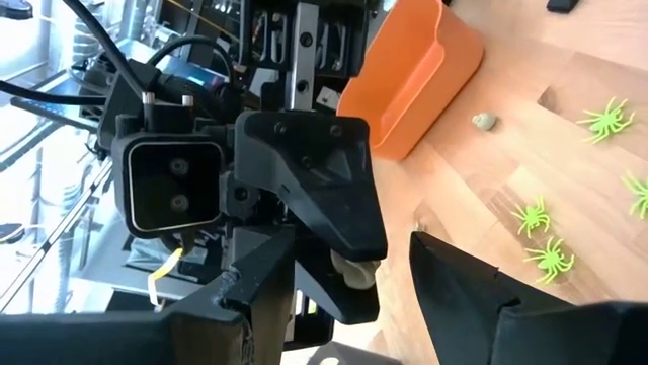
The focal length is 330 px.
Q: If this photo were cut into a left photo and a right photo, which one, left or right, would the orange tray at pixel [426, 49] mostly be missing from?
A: left
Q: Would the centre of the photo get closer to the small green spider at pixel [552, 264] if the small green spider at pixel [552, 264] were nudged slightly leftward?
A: yes
